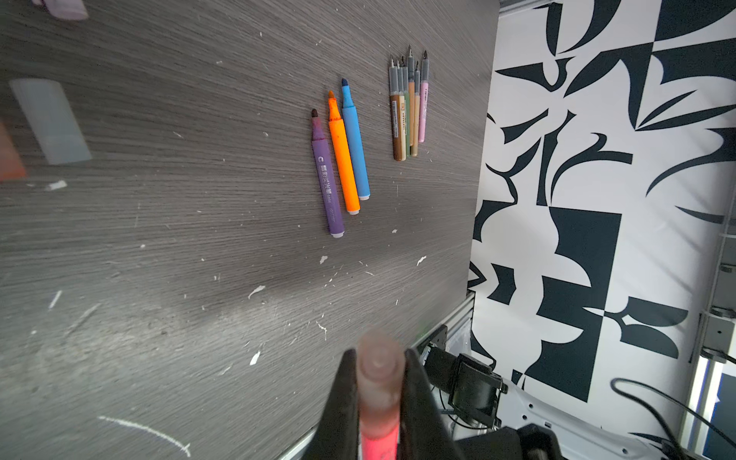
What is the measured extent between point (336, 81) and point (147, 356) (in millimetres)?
265

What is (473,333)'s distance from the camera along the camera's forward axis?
0.77m

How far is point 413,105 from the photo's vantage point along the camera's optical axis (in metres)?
0.37

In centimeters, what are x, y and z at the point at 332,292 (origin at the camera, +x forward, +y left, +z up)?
(30.2, 5.3, -8.0)

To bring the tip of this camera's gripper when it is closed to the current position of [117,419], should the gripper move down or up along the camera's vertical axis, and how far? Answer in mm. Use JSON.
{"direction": "down", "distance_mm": 69}

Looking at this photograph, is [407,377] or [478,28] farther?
[478,28]

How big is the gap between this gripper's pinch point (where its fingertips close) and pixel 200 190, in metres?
0.17

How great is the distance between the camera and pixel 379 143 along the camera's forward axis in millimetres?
337

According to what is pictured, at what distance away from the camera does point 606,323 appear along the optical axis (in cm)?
58.3

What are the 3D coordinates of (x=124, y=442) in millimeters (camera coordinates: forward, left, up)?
(170, 167, -138)

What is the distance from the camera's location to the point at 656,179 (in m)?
0.52

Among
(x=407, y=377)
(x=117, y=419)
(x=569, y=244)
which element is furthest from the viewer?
(x=569, y=244)

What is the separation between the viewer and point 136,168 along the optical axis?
6.18 inches

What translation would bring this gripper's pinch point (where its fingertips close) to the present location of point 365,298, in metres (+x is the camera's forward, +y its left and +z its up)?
(0.259, 0.016, -0.051)

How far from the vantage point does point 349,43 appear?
0.903 ft

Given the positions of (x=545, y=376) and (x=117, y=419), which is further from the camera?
(x=545, y=376)

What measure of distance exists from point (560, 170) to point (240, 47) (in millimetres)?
693

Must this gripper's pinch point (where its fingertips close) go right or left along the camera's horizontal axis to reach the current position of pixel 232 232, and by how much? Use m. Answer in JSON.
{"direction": "left", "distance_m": 0.115}

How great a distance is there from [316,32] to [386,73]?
0.364ft

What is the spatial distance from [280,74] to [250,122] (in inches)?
1.94

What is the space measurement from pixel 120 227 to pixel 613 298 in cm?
81.4

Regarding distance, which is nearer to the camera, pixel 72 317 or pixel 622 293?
pixel 72 317

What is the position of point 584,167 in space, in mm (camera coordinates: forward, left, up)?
(593, -476, 112)

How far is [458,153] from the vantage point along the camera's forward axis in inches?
21.32

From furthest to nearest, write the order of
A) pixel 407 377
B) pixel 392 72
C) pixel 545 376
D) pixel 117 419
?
pixel 545 376 → pixel 392 72 → pixel 117 419 → pixel 407 377

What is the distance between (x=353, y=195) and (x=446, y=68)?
313 mm

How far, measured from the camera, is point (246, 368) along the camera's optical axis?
23.1 cm
